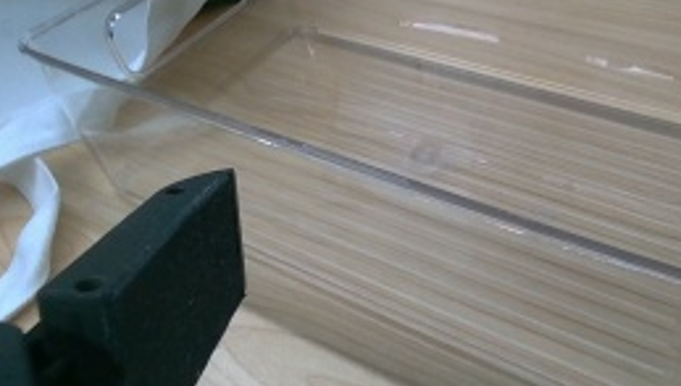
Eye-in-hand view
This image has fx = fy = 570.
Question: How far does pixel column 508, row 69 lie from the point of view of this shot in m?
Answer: Approximately 0.298 meters

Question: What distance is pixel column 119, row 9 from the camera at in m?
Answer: Approximately 0.253 meters

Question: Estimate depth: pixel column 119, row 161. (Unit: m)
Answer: Approximately 0.261 meters

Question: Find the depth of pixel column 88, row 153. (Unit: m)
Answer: Approximately 0.298 meters

